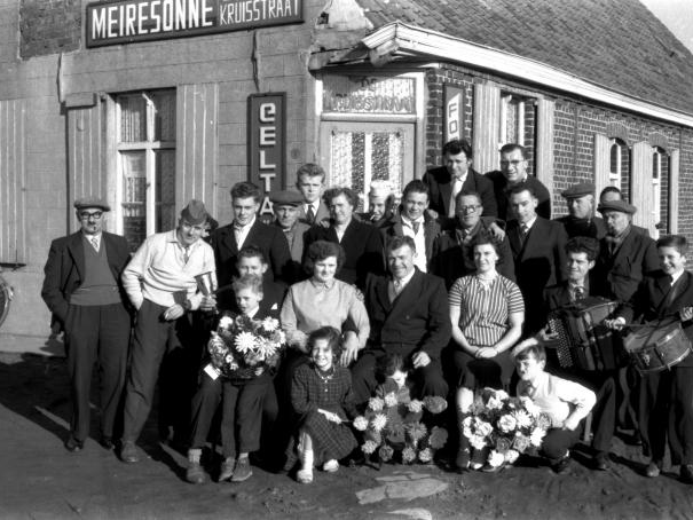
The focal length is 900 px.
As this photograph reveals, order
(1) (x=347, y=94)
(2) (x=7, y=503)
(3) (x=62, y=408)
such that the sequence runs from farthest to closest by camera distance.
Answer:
(1) (x=347, y=94) > (3) (x=62, y=408) > (2) (x=7, y=503)

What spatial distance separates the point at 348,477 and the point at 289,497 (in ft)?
1.70

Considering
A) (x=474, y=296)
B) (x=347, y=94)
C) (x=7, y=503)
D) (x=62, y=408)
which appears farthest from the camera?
(x=347, y=94)

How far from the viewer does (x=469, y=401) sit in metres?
5.87

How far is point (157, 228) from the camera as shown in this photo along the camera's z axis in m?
11.4

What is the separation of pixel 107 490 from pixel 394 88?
5.69 meters

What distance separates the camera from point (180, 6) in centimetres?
1070

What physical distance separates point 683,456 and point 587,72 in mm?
8251

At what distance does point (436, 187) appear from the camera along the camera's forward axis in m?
7.44

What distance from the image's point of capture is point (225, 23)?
34.0 ft

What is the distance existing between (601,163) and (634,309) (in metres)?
7.76

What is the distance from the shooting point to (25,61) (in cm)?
1220

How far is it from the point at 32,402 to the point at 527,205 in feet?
15.1

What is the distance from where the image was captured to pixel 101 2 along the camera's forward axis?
11330 mm

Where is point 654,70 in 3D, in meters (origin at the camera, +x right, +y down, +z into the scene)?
(5.64, -3.47, 16.47)

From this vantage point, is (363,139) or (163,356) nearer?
(163,356)

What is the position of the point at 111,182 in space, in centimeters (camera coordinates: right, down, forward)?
(-299, -98, 1152)

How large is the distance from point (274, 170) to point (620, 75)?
692 centimetres

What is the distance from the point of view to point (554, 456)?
18.7ft

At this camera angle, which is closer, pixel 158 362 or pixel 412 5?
pixel 158 362

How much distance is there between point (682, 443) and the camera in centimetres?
556

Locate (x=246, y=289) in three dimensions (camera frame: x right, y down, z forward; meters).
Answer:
(-0.65, 0.19, 5.90)

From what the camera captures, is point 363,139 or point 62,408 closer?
point 62,408
